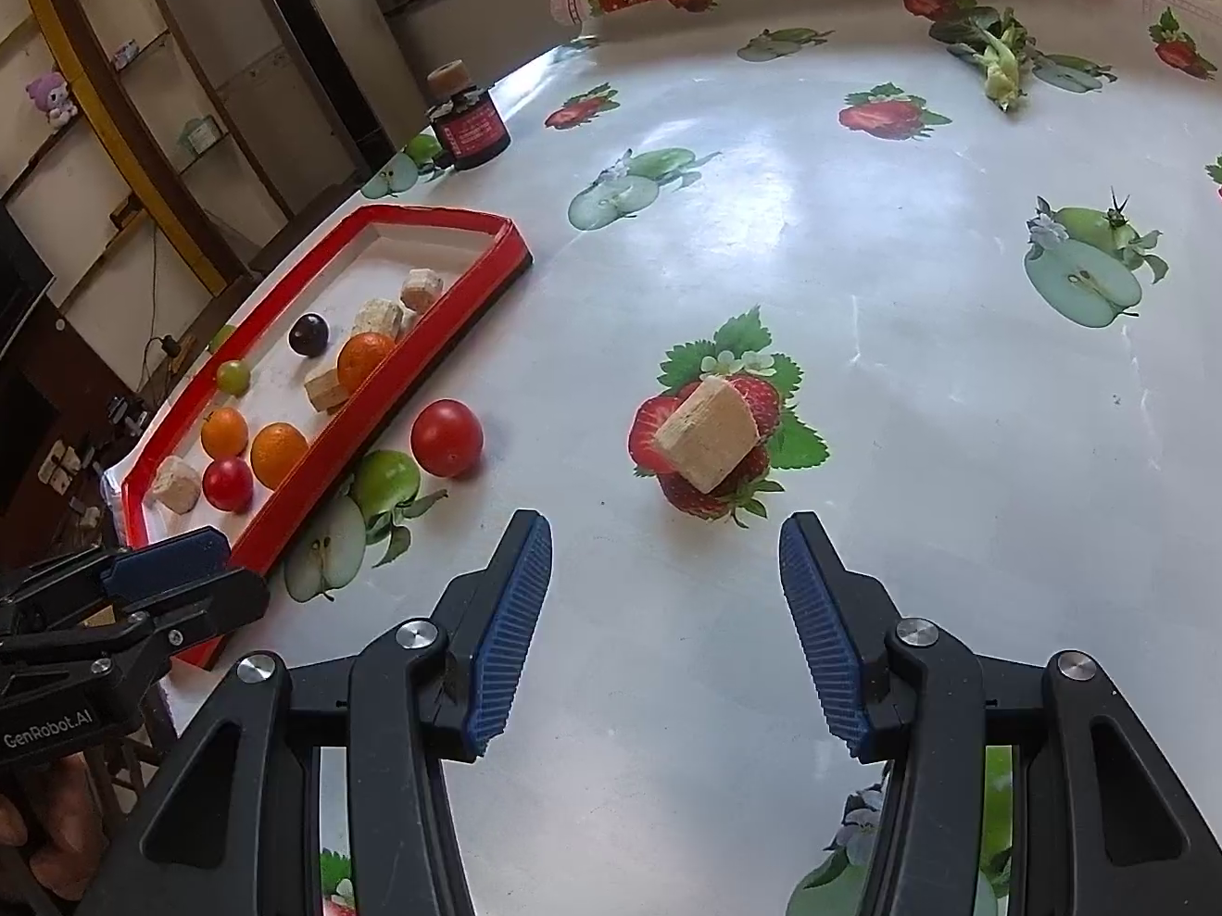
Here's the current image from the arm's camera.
**Where along the depth axis is the red label, counting from the camera? Round it.**
17 inches

**Would the pale cut block at (711, 432) make it through a 0.76 inches-wide passage?**
no

**Depth reading at the red tomato at (448, 432)? Round it.**
9 inches

